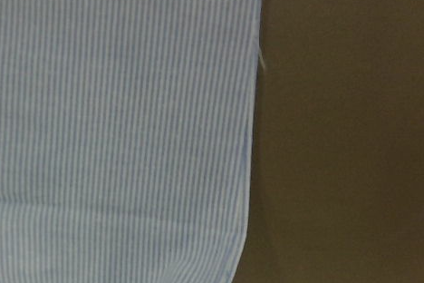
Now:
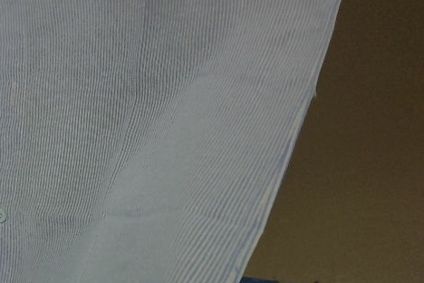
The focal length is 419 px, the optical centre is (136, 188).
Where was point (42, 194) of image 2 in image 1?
out of view
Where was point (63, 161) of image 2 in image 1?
out of view
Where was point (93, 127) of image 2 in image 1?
out of view
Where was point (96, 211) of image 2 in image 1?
out of view
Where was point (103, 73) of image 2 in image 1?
out of view
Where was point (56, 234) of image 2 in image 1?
out of view
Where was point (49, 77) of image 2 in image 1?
out of view
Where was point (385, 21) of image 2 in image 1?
out of view
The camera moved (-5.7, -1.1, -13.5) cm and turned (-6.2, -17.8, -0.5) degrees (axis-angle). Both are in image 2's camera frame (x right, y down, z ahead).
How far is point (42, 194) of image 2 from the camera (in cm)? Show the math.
Same point in image 1: out of view, so can't triangulate
Depth by eye ≈ 31.8 cm
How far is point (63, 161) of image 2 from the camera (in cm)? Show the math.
Same point in image 1: out of view, so can't triangulate
Depth by eye ≈ 31.3 cm
